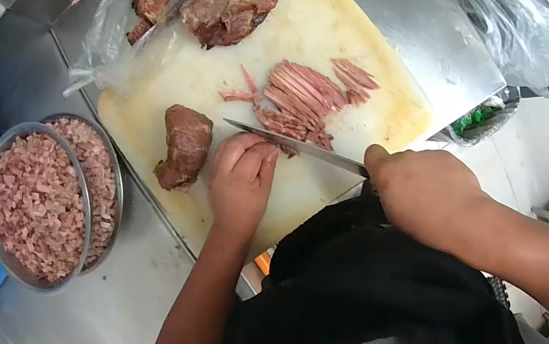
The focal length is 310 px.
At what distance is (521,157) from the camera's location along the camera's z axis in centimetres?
117.7

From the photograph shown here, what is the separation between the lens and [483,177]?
1242 millimetres

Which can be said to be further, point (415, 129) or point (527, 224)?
point (415, 129)

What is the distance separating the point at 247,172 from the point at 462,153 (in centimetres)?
127.6

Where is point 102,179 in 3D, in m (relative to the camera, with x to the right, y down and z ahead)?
(-0.239, 0.002, 0.383)

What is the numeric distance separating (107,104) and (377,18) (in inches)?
16.48

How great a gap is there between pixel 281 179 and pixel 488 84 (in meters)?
0.377

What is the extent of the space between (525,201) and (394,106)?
54.52 inches

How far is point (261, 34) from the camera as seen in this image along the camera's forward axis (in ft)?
1.298

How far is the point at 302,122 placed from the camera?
39.3 cm

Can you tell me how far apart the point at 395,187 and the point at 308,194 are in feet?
0.588

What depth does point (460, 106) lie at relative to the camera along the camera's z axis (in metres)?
0.420

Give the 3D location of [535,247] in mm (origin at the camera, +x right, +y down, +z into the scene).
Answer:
(202, 49, 171)

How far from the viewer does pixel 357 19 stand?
1.264ft

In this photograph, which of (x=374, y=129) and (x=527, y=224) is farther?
(x=374, y=129)

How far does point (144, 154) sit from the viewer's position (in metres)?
0.415

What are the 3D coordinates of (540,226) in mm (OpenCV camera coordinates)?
(212, 33, 177)

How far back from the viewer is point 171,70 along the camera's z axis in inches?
15.53

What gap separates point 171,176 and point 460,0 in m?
0.537

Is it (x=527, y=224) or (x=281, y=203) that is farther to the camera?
(x=281, y=203)

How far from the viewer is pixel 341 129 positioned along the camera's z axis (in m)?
0.402
